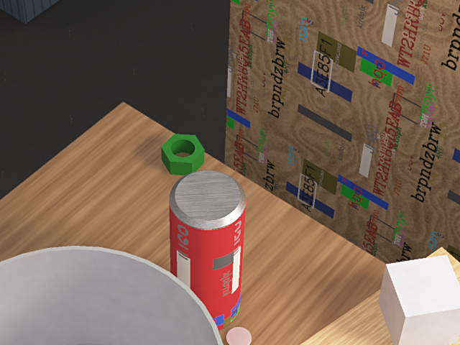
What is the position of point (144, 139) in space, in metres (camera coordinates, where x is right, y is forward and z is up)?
(-0.075, 0.991, 0.029)

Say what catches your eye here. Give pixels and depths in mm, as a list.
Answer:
- nut (181, 146): 976 mm
- block (421, 302): 824 mm

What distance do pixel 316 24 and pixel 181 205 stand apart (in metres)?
0.345

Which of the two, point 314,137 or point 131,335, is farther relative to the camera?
point 314,137

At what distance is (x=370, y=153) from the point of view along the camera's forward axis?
43.81 inches

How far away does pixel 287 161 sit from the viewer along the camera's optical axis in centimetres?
121.1

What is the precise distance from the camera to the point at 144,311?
0.799m

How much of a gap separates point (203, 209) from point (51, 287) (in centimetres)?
12.2

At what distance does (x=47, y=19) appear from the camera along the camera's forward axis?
6.541ft

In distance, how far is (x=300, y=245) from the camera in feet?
3.012

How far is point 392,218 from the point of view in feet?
3.779

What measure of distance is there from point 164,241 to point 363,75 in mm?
267

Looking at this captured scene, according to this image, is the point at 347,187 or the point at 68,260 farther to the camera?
the point at 347,187

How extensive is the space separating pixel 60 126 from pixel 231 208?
1.095 metres

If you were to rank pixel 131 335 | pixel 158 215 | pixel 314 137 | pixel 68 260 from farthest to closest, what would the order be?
pixel 314 137 → pixel 158 215 → pixel 131 335 → pixel 68 260

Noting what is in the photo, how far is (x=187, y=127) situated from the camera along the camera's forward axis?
1.830 m

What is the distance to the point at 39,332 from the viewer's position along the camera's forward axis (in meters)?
0.823

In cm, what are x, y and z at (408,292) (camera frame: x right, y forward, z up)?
(13.1, 82.9, -8.8)
